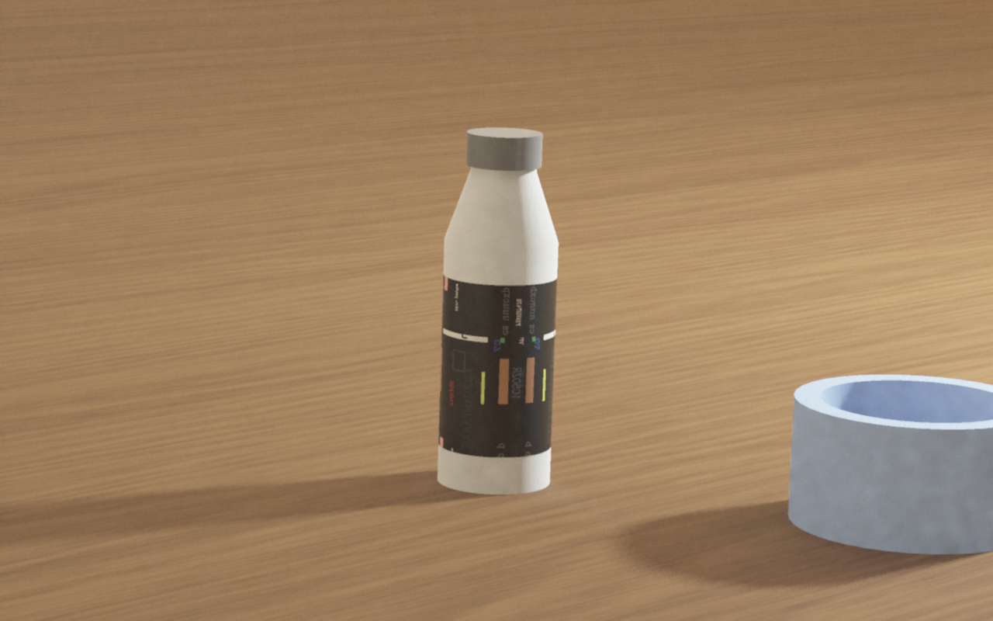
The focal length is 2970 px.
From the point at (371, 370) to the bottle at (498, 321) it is 25 cm.
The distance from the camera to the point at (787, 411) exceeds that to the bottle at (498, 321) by 18 cm.
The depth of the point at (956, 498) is 111 cm.
